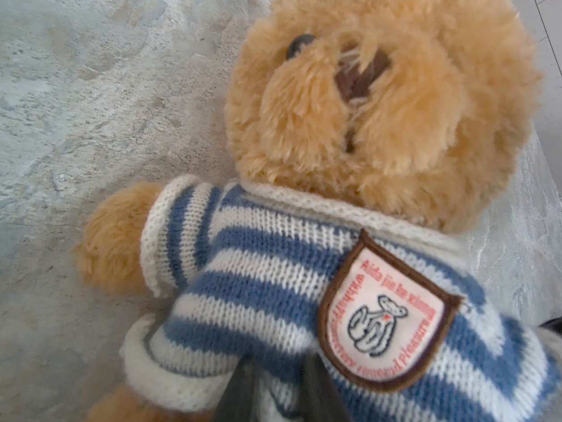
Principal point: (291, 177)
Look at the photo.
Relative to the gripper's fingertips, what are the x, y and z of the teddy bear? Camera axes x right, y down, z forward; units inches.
1.2, -3.1, -0.3
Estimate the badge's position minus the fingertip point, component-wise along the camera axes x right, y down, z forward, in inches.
1.2, -0.8, -0.4
